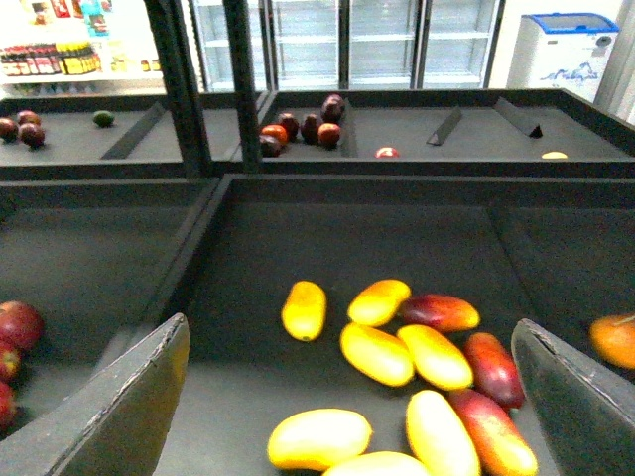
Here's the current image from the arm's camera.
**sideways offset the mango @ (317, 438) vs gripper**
left 0.8 centimeters

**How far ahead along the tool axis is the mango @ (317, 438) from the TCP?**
19.5 centimeters

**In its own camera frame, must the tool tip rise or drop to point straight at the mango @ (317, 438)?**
down

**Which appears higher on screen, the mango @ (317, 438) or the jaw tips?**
the jaw tips

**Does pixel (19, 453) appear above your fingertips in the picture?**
no

